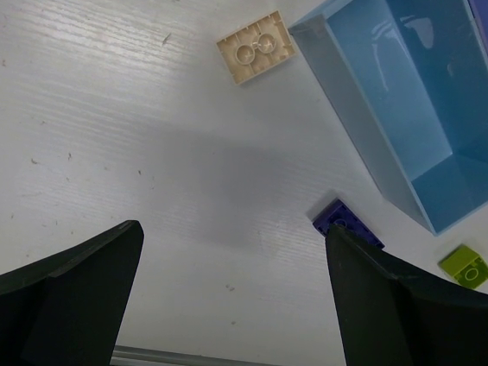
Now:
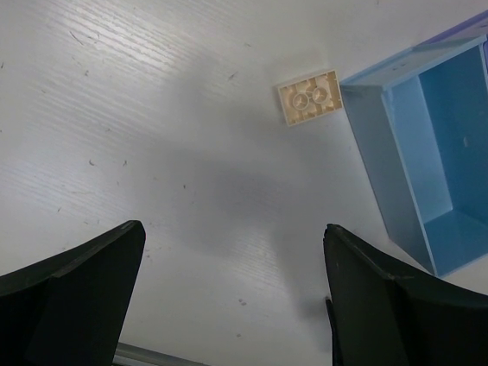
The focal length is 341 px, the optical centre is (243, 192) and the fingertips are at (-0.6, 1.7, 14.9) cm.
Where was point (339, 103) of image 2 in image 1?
[292, 48]
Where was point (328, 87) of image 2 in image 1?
[278, 33]
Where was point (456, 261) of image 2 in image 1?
[460, 212]
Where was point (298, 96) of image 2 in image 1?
[242, 49]
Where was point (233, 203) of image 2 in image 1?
[197, 181]
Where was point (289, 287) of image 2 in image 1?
[279, 264]
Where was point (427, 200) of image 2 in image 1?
[417, 150]
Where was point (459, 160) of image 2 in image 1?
[447, 94]
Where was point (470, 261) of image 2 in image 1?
[474, 209]
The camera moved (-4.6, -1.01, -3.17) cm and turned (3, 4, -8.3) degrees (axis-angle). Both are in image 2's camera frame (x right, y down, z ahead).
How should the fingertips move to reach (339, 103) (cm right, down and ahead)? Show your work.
Same point in image 1: (292, 48)
Lens distortion: small
Corrected for the turn = (292, 48) rotated by (-3, -4, 8.3) degrees = (286, 76)
Disparity in x = 286 - 339 = -53 px
Pixels from centre = 286 - 243 = 43 px
Depth = (focal length * move right - pixels from centre * move ahead) / disparity = (341 * (-4.6) - 43 * (-3.17)) / (-53) = (-1568.6 - (-136.31)) / (-53) = -1432.29 / (-53) = 27.0 cm
Right of the camera = (x - centre x) * depth / focal length = (339 - 243) * 27.0 / 341 = 7.6 cm
Down from the camera = (y - centre y) * depth / focal length = (103 - 192) * 27.0 / 341 = -7.0 cm
Offset = (right, down, depth) - fingertips = (7.6, -7.0, 27.0) - (-0.6, 1.7, 14.9) = (8.2, -8.7, 12.1) cm
Between the fingers? no
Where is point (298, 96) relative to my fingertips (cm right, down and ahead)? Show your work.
Same point in image 1: (242, 49)
Lens distortion: small
Corrected for the turn = (242, 49) rotated by (-3, -4, 8.3) degrees = (237, 69)
Disparity in x = 237 - 298 = -61 px
Pixels from centre = 237 - 243 = -6 px
Depth = (focal length * move right - pixels from centre * move ahead) / disparity = (341 * (-4.6) - (-6) * (-3.17)) / (-61) = (-1568.6 - 19.02) / (-61) = -1587.62 / (-61) = 26.0 cm
Right of the camera = (x - centre x) * depth / focal length = (298 - 243) * 26.0 / 341 = 4.2 cm
Down from the camera = (y - centre y) * depth / focal length = (96 - 192) * 26.0 / 341 = -7.3 cm
Offset = (right, down, depth) - fingertips = (4.2, -7.3, 26.0) - (-0.6, 1.7, 14.9) = (4.8, -9.0, 11.1) cm
Between the fingers? no
